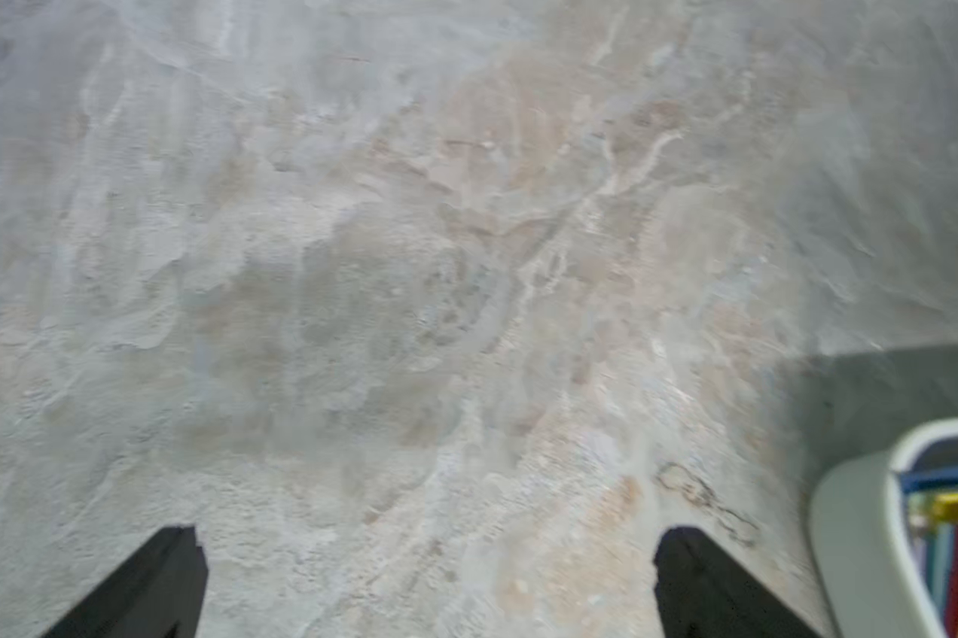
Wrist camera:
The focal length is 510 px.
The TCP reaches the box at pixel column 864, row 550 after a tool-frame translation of 7.6 inches right, 4.8 inches down and 3.3 inches forward.
